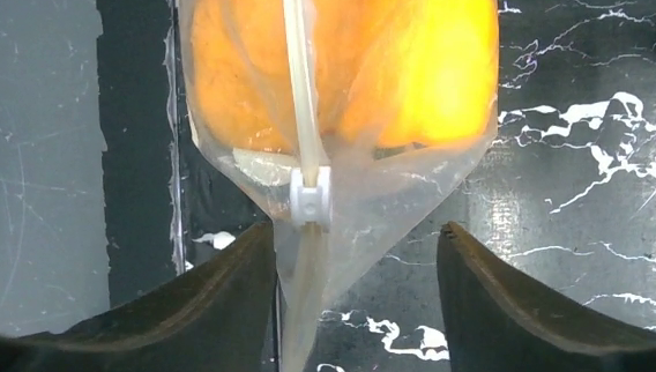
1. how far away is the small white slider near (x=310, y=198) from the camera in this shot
142 mm
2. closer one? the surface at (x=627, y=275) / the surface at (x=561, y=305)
the surface at (x=561, y=305)
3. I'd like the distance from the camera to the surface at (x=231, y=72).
169 mm
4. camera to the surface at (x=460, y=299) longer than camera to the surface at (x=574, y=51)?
no
